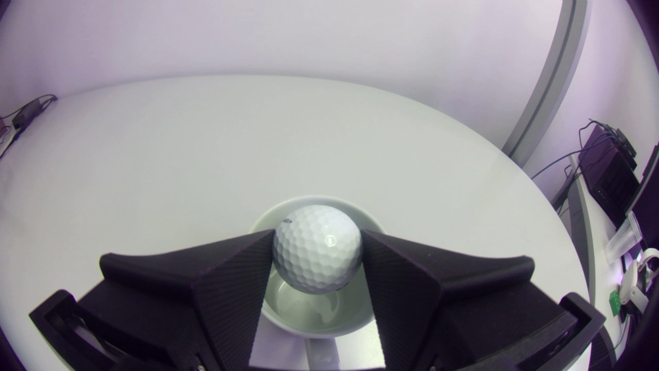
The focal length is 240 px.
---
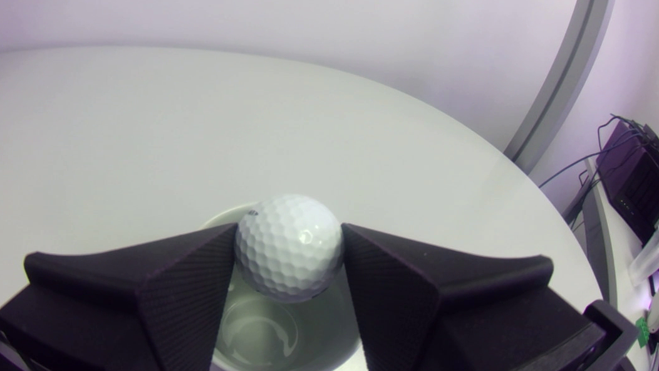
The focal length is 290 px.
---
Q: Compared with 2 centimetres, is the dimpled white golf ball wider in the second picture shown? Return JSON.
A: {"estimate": true}
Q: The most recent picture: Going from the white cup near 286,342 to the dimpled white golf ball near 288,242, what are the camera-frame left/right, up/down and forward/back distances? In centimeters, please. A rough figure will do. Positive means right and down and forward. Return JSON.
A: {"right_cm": 0, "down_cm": -9, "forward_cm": -4}
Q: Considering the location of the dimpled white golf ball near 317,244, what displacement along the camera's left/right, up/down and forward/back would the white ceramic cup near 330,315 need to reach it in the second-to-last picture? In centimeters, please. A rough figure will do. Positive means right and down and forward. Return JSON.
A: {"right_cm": -1, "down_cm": -8, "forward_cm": -6}
